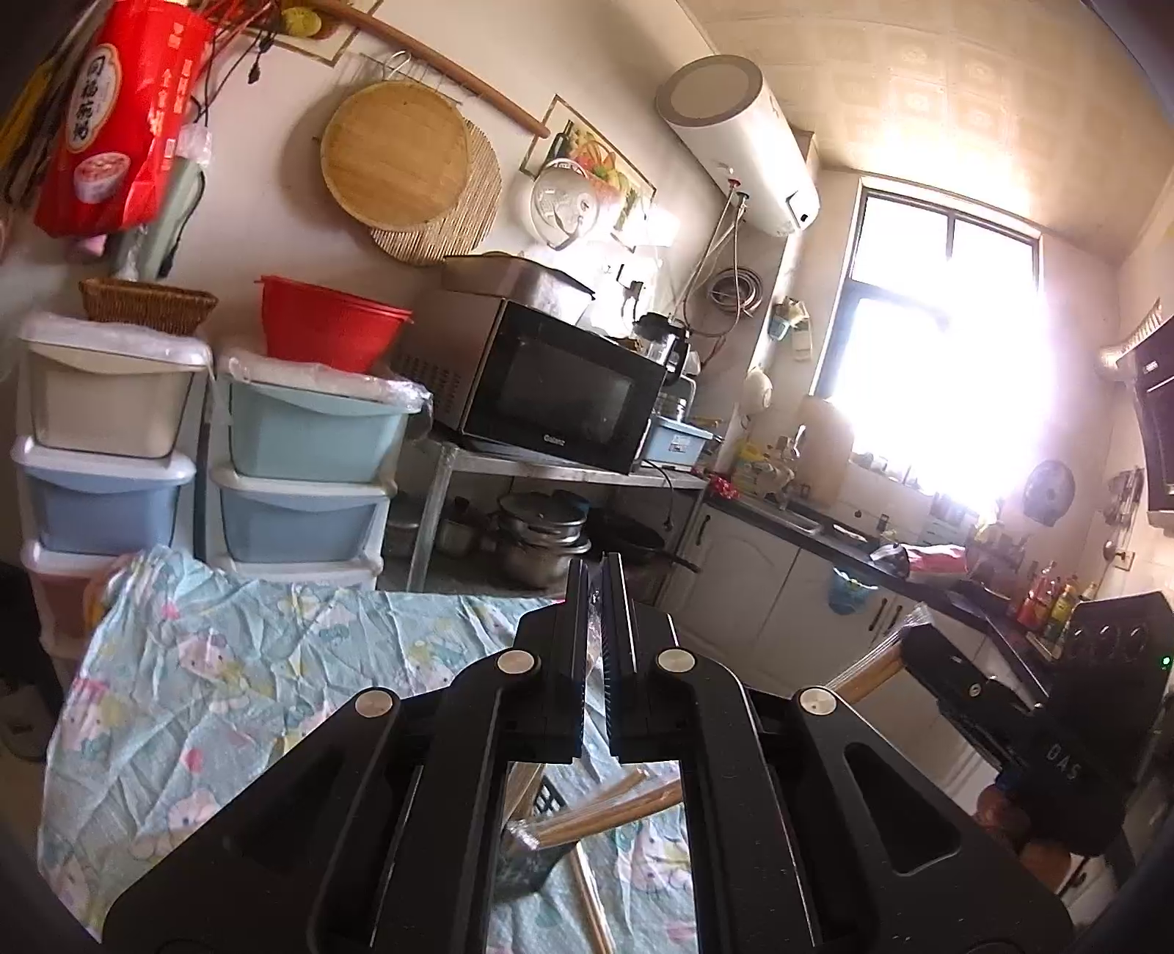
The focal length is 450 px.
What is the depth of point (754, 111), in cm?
105.5
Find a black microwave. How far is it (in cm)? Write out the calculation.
Position in the image: (507, 372)
Endpoints: (501, 444), (546, 315)
Apparent size = √((546 − 501)² + (444 − 315)²) = 137 px
Physical size ≈ 25.3 cm
Depth = focal length × physical size / apparent size = 450 × 25.3 / 137 = 83.1 cm
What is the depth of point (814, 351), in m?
1.945
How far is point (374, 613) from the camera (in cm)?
56.0
